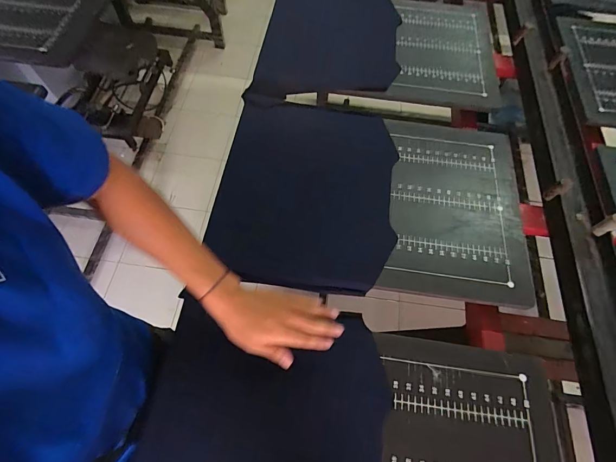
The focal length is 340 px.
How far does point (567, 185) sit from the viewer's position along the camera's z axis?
0.660 m

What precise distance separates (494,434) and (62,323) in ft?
1.911

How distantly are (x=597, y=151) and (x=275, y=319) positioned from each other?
84.3 cm

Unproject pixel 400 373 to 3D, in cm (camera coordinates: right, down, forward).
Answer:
(14.6, 22.5, 54.5)

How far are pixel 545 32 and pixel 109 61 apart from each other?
1829 millimetres

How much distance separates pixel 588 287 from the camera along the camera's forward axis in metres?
0.611

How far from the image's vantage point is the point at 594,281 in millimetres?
623

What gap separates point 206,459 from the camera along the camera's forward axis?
1.651ft

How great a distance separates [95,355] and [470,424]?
1.717 feet

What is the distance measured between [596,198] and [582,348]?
0.331m

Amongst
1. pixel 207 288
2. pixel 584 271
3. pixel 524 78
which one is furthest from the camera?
pixel 524 78

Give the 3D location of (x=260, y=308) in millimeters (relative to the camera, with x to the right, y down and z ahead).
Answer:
(-67, 108, 480)

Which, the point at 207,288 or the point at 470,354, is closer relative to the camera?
the point at 207,288

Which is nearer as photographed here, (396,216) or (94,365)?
(94,365)

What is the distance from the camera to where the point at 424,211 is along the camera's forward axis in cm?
68.9

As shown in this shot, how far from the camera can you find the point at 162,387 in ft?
1.775

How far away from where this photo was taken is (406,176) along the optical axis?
718 mm

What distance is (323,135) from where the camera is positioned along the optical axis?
29.59 inches

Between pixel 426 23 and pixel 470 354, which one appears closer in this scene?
pixel 470 354

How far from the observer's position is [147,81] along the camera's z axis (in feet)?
6.184

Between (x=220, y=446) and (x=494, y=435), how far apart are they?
405mm

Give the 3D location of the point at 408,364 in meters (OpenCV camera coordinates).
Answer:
(0.160, 0.213, 0.551)

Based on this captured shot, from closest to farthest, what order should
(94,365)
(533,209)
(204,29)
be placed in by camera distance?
(94,365) < (533,209) < (204,29)
